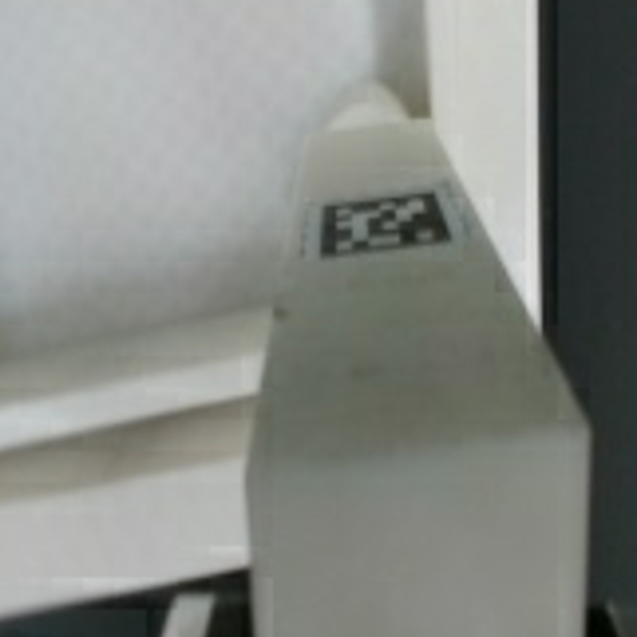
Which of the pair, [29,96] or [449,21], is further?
[29,96]

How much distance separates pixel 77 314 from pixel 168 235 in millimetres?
35

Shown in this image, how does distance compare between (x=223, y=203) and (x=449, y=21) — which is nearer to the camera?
(x=449, y=21)

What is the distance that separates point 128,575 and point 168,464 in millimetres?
24

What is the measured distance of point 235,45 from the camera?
192 mm

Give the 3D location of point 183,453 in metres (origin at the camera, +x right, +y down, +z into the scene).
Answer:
(-0.041, 0.023, 0.194)

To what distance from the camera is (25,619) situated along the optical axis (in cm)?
23.8

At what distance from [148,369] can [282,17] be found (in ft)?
0.234

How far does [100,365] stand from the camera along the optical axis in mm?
199

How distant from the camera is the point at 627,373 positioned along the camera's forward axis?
0.201 metres

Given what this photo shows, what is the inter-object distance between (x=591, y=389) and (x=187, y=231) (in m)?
0.136

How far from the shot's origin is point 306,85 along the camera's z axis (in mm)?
192

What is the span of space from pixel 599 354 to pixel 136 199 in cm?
15.3

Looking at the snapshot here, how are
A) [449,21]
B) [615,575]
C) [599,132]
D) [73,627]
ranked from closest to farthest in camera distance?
1. [449,21]
2. [599,132]
3. [615,575]
4. [73,627]

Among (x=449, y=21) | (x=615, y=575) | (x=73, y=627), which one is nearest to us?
(x=449, y=21)

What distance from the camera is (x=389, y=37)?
18.7 centimetres

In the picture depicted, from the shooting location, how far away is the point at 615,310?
19.8cm

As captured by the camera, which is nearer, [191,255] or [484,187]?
[484,187]

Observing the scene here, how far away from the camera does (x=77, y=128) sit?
7.93 inches

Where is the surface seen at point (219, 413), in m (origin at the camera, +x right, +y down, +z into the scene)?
(-0.030, 0.017, 0.197)

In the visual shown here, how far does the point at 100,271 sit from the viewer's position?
20.9cm

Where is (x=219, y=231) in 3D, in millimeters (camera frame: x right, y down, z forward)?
(-31, -16, 203)

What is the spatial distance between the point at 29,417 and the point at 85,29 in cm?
6.7
